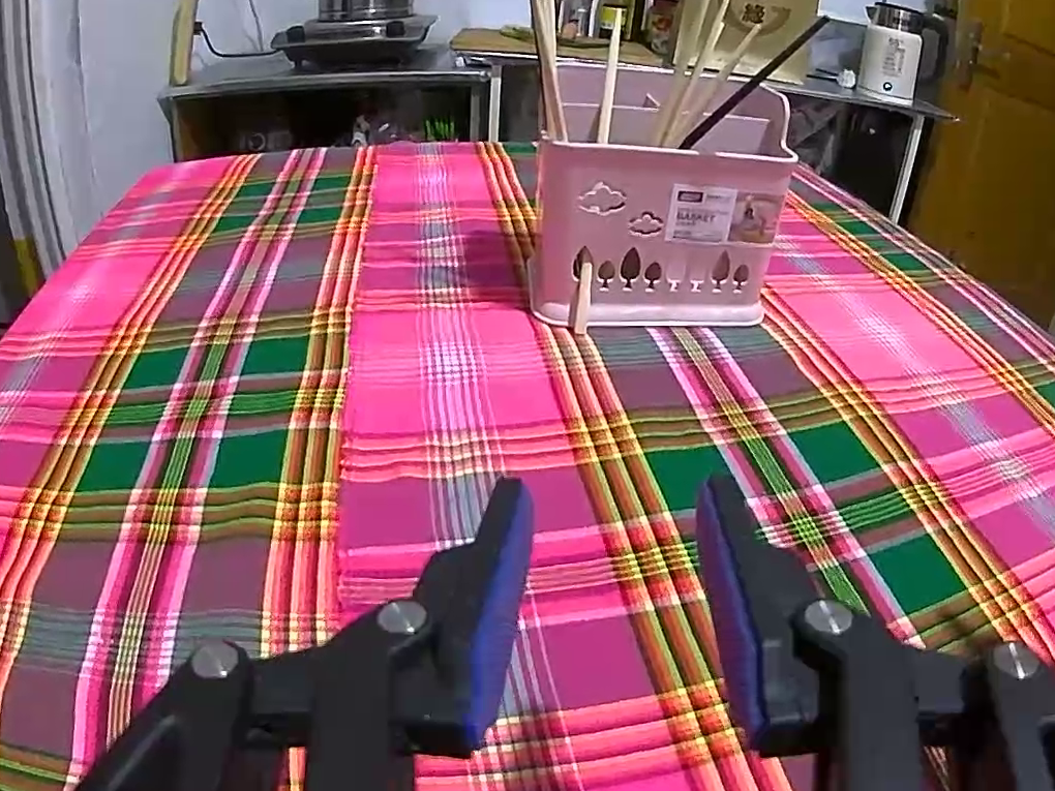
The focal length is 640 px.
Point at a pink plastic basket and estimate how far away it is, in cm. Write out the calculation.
Pixel: (673, 231)
Edges: (537, 193), (783, 208)
Apparent span = √((783 − 537)² + (208 − 193)²) = 246 px
Actual span ≈ 14.3 cm
Distance = focal length × actual span / apparent span = 640 × 14.3 / 246 = 37.2 cm
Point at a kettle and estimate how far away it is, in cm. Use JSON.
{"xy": [892, 53], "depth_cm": 126.4}
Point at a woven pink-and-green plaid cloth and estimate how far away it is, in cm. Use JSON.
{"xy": [277, 385], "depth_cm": 29.4}
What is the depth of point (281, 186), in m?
0.527
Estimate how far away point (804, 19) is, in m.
1.212
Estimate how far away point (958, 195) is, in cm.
154.5
